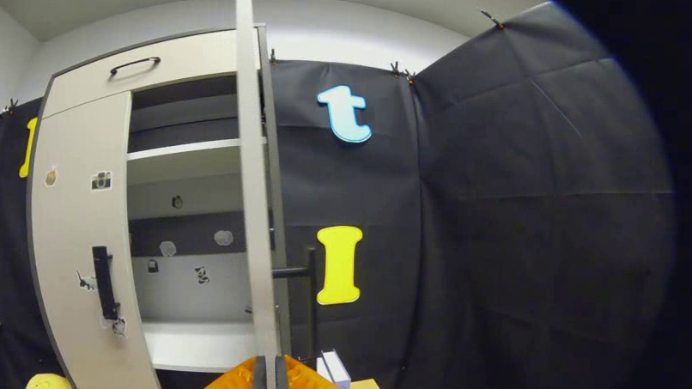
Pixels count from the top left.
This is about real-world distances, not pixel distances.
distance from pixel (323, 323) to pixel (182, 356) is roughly 0.457 m
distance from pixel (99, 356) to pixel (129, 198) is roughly 0.470 m
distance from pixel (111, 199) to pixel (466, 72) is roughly 1.002 m
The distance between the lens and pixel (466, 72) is 0.751 m.
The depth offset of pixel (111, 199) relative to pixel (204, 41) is -0.100 m.
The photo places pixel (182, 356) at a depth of 0.369 m.
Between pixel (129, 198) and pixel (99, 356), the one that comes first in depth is pixel (99, 356).
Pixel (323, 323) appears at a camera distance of 0.745 m.
